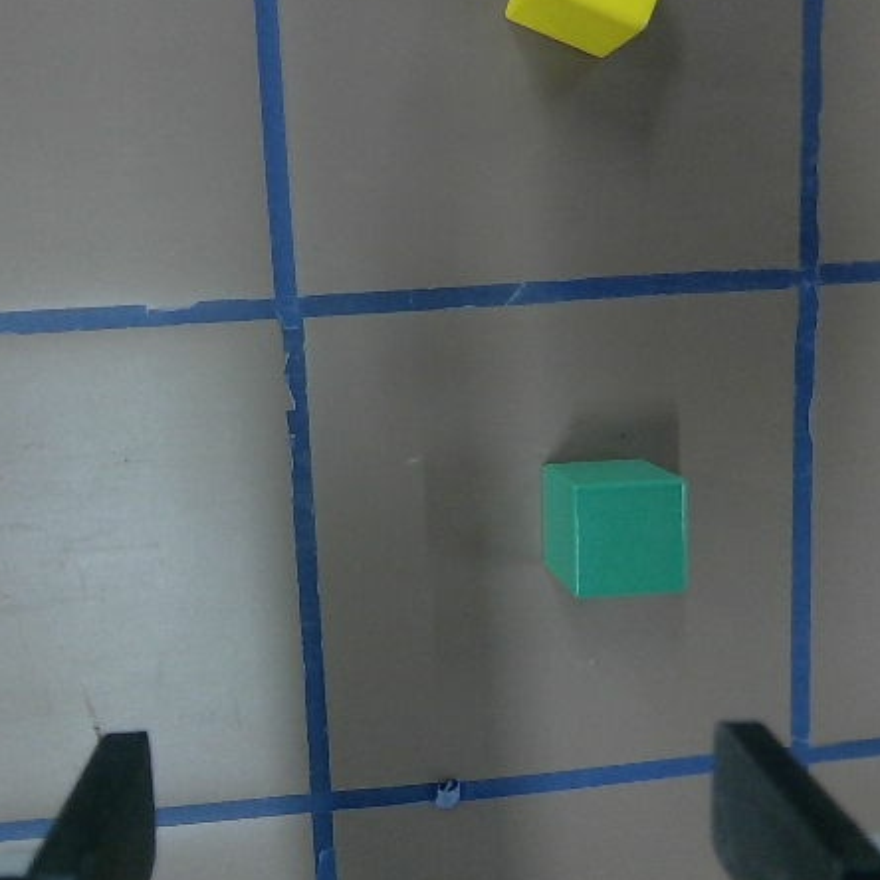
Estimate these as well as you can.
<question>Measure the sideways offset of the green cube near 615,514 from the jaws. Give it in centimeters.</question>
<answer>right by 9.5 cm</answer>
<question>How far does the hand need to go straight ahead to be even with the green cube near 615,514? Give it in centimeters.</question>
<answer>22.6 cm</answer>
